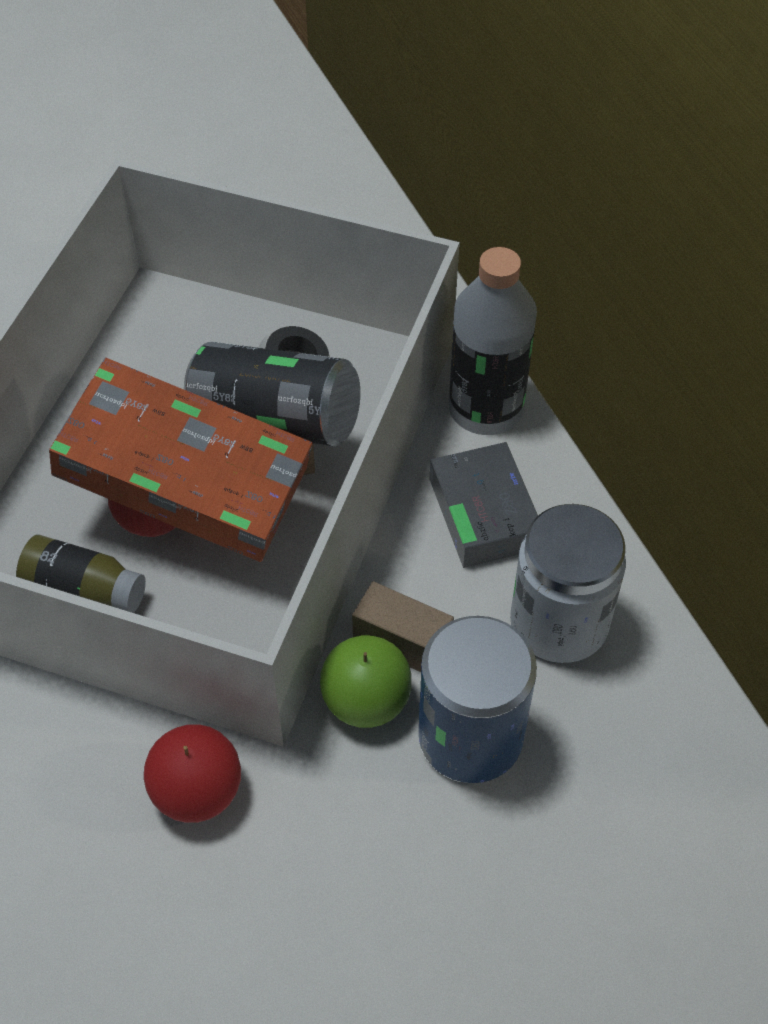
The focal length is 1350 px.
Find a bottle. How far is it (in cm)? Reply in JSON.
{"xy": [492, 346], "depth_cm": 102.1}
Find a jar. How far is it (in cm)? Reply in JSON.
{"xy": [568, 582], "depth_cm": 90.2}
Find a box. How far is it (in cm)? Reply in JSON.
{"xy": [398, 621], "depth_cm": 96.3}
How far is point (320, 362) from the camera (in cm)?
99.8
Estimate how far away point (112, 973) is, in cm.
86.2
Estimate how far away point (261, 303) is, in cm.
119.1
